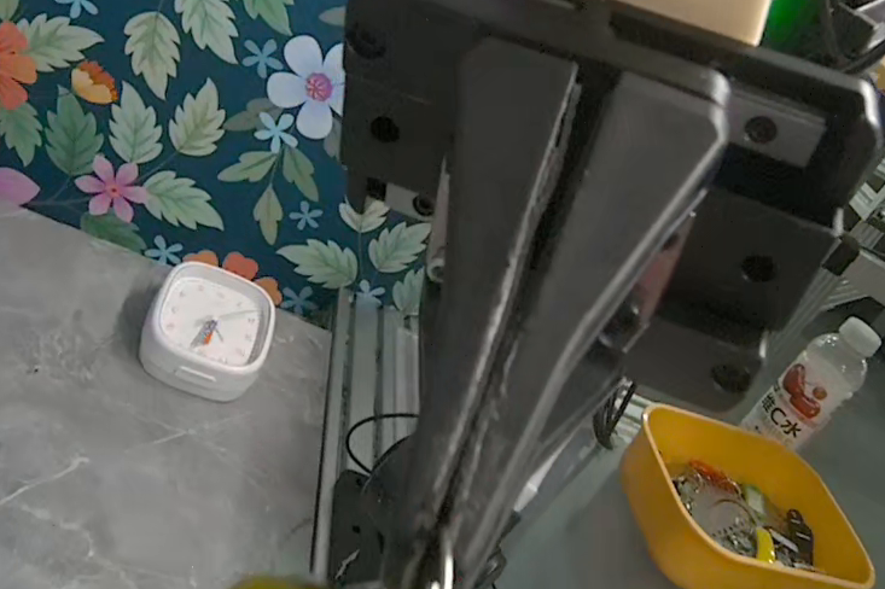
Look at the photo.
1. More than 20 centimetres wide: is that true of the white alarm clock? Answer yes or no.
no
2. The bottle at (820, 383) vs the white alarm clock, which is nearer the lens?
the white alarm clock
